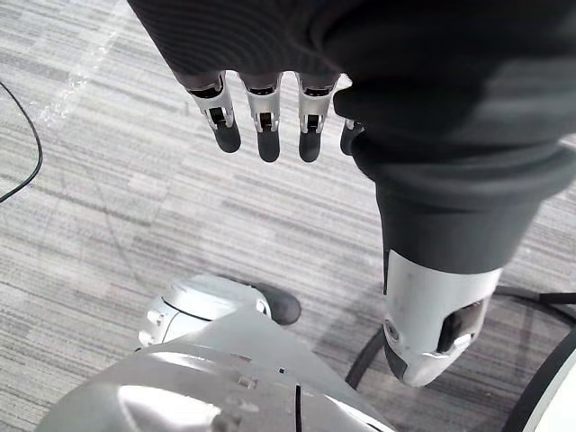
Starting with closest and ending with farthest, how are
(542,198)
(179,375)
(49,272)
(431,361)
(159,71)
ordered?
(542,198), (431,361), (179,375), (49,272), (159,71)

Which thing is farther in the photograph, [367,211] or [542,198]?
[367,211]

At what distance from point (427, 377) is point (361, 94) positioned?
10.0 centimetres

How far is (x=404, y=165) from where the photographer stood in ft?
0.202

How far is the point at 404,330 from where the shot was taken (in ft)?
0.298

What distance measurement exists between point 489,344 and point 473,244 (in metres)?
0.659

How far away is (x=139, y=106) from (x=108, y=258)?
0.345 m

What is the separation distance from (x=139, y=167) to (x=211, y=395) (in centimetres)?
56.2

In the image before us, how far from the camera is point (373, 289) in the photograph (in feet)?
1.862

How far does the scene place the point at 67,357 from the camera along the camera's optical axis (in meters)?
0.484

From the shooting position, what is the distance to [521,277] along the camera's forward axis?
60.5 centimetres

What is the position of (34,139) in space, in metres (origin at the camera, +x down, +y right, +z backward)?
(-0.181, -0.558, -0.579)

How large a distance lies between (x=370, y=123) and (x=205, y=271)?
53.2 cm

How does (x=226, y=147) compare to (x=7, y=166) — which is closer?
(x=226, y=147)

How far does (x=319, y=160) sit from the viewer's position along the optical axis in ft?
2.060

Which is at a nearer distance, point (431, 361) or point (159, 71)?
point (431, 361)

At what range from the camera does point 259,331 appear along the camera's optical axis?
0.264m

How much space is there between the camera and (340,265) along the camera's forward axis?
57.3 centimetres

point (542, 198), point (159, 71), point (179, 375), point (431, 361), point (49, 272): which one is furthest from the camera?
point (159, 71)

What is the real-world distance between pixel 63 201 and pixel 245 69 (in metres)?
0.643

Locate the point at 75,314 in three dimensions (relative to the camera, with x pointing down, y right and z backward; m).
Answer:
(0.166, -0.407, -0.503)

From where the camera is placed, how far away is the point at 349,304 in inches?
21.85

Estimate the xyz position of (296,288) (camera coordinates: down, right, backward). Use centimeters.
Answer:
(13.0, 0.2, -55.2)
